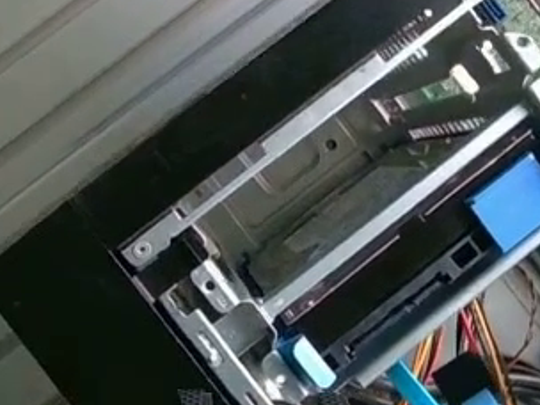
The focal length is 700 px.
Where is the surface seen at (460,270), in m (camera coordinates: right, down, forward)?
(0.060, 0.021, 0.229)

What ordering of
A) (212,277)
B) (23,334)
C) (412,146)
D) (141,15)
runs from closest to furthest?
(23,334)
(212,277)
(412,146)
(141,15)

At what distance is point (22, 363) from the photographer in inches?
14.38

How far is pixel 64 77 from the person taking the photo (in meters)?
0.360

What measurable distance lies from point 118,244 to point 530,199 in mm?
128

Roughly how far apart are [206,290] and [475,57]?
12.2 centimetres

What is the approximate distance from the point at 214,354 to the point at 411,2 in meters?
0.116

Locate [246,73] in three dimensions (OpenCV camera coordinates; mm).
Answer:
(-7, -37, 197)

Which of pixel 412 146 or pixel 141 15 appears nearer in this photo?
pixel 412 146

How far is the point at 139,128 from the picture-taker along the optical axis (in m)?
0.367

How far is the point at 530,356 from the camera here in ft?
1.281

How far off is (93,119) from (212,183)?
18.3 cm

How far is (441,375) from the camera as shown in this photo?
195mm

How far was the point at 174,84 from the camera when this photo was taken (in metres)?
0.368

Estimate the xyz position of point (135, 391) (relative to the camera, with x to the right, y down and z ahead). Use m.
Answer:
(-0.038, 0.052, 0.198)

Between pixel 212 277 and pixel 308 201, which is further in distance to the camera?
pixel 308 201

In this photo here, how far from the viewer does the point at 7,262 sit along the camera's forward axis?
19.2 cm

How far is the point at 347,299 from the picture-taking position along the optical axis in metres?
0.225

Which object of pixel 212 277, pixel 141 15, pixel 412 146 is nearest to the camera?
pixel 212 277

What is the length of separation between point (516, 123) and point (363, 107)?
14.9 centimetres

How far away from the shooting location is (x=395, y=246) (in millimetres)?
226

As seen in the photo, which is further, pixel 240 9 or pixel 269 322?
pixel 240 9

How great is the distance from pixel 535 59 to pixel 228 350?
130 millimetres
